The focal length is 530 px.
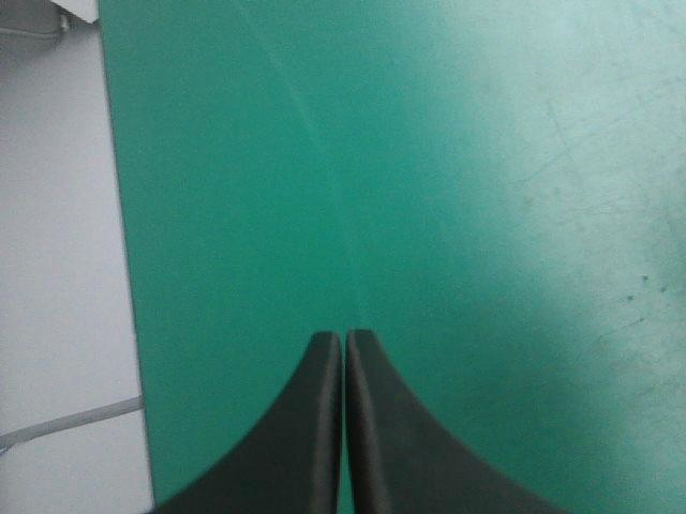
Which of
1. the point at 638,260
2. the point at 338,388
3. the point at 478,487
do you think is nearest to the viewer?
the point at 478,487

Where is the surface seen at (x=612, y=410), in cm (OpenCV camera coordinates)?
(15.5, 10.2, 30.1)

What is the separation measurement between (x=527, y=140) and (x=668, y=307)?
0.415 feet

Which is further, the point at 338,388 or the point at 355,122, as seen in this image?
the point at 355,122

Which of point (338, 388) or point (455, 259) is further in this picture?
point (455, 259)

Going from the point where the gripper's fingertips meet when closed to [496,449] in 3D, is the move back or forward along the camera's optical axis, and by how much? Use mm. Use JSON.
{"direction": "forward", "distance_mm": 198}

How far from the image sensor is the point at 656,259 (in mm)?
305

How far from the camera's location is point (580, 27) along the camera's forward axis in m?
0.342

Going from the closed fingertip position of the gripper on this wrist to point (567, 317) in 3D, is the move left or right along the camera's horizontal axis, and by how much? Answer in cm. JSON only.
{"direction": "right", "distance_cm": 13.5}

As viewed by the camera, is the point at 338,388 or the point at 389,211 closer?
the point at 338,388

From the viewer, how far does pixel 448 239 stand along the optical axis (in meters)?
0.350

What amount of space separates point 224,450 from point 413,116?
0.275 metres

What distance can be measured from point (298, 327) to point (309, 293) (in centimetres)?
2.5

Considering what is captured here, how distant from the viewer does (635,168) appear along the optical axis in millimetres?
317

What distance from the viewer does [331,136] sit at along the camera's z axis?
15.51 inches

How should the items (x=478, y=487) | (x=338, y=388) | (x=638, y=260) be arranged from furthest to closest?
(x=638, y=260) → (x=338, y=388) → (x=478, y=487)

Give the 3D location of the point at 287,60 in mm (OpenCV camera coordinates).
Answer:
(-39, -134, 418)

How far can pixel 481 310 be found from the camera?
33.5cm

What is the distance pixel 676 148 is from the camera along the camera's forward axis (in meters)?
0.311

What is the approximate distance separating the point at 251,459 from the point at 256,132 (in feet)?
1.208

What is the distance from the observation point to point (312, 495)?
0.061 m

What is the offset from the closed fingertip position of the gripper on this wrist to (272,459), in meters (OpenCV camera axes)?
(-0.010, -0.001, -0.050)

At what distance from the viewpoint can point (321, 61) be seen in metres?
0.407

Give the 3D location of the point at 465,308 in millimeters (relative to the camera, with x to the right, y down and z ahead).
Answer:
(82, 51, 339)

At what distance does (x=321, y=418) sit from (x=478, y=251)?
277mm

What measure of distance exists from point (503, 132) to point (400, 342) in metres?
0.154

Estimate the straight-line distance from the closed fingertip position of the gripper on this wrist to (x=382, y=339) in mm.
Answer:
241
